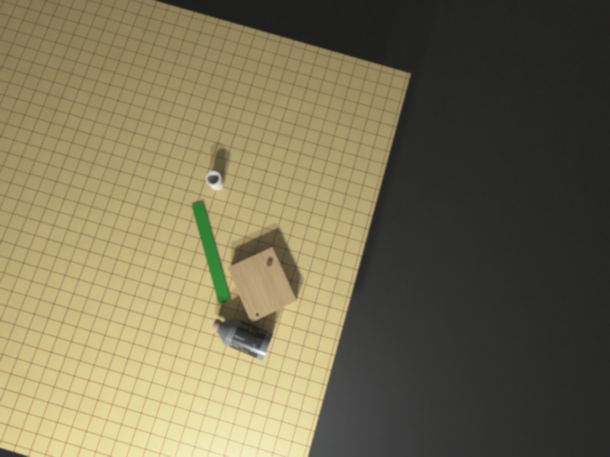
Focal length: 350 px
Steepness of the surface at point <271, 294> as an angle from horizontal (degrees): 0 deg
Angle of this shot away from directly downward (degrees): 8 deg
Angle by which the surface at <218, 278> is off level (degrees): 1 deg
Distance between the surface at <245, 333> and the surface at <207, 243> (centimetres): 23.9 cm
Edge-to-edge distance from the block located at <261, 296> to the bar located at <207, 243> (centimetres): 2.0 cm
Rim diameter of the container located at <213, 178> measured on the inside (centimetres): 2.8 cm
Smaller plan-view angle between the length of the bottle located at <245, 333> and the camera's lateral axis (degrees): 22 deg
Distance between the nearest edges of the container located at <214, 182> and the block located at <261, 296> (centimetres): 19.0 cm
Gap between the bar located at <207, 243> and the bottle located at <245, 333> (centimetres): 3.7 cm
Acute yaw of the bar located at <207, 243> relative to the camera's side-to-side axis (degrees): 73 deg
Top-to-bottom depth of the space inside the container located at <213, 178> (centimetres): 4.4 cm
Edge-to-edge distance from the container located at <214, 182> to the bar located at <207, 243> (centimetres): 4.2 cm
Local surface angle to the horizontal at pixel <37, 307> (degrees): 0 deg
